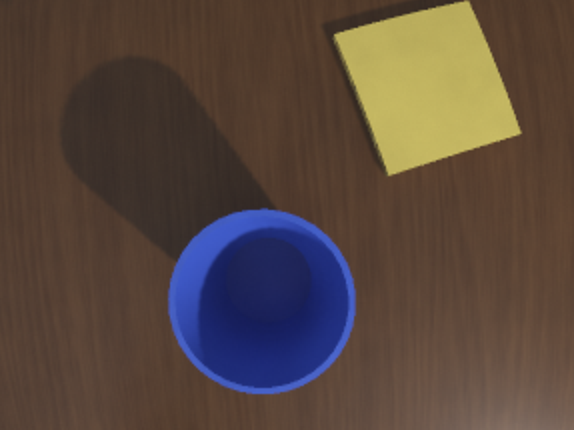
Would the spot at (237, 427) be more than 51 cm from the camera in this shot?
A) No B) Yes
-> A) No
depth of the tile located at (427, 87)
A) 29.9 cm B) 125.5 cm C) 257.1 cm D) 61.2 cm
-> A) 29.9 cm
Would you say the cup located at (263, 301) lies more than 23 cm from where the camera is?
A) No B) Yes
-> B) Yes
Estimate depth: the spot at (49, 65).
A) 64.4 cm B) 30.8 cm
-> B) 30.8 cm
Find the depth of the spot at (339, 121).
A) 30.7 cm B) 16.4 cm C) 4.7 cm D) 8.7 cm
-> A) 30.7 cm
